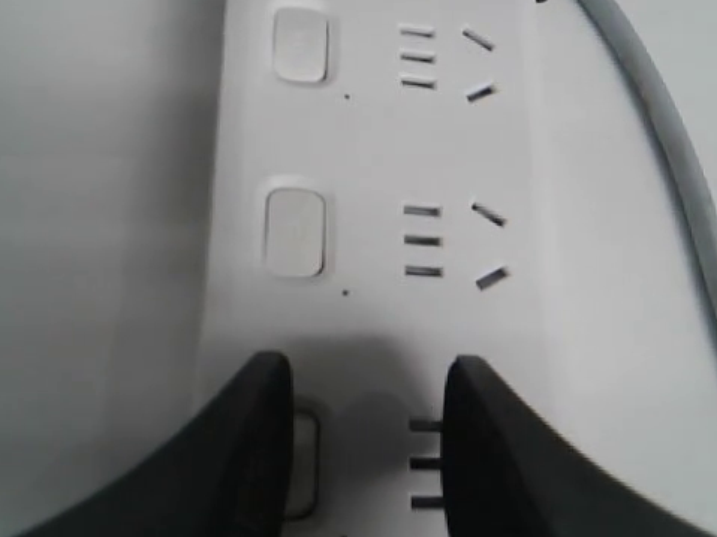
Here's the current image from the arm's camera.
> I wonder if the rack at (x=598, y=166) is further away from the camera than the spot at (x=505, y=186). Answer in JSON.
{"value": null}
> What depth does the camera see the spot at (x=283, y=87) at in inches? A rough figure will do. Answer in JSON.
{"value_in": 6}
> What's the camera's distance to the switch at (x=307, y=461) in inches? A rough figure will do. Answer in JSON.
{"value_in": 5}
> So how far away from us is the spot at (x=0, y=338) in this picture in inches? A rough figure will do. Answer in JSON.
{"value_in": 6}
